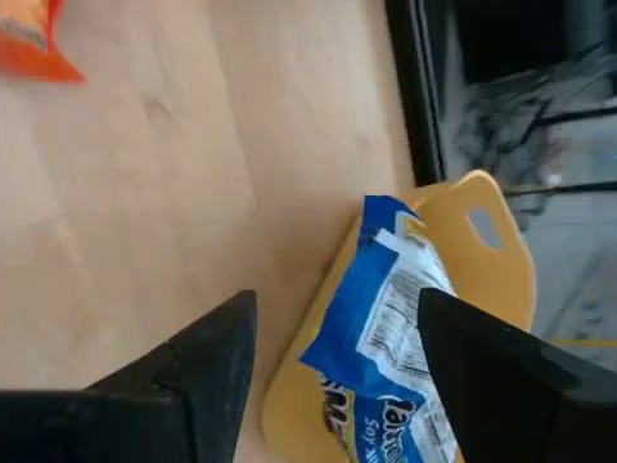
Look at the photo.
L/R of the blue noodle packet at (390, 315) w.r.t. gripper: Right.
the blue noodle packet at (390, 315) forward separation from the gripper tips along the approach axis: 4 centimetres.
